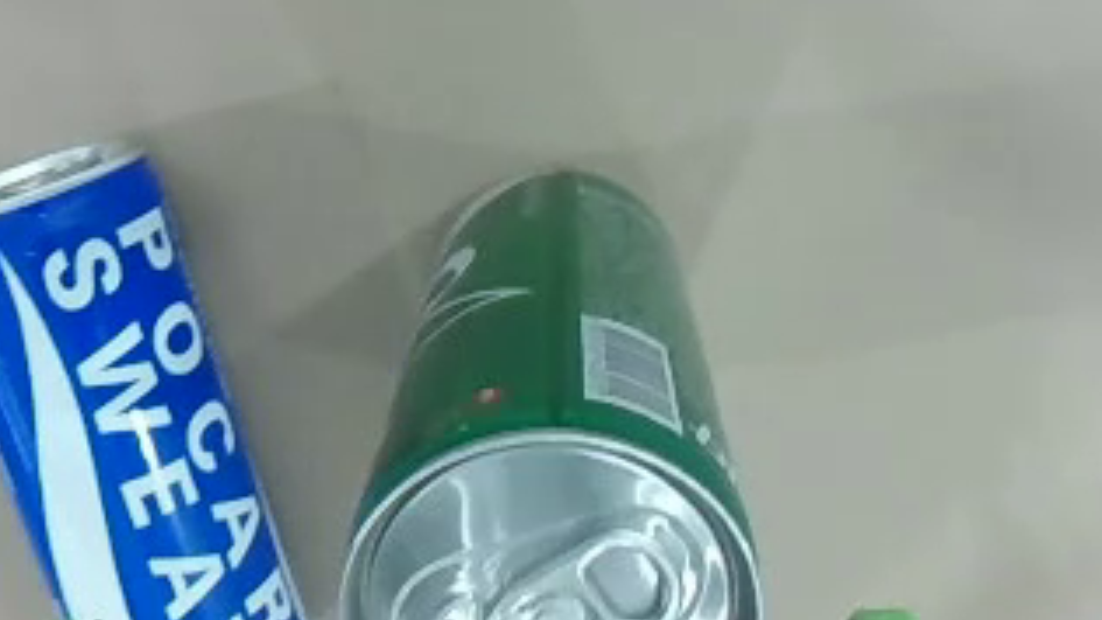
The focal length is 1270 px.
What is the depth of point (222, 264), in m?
0.276
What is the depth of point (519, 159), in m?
0.260
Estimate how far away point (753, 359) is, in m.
0.268
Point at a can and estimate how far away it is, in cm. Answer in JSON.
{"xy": [57, 271], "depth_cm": 23.5}
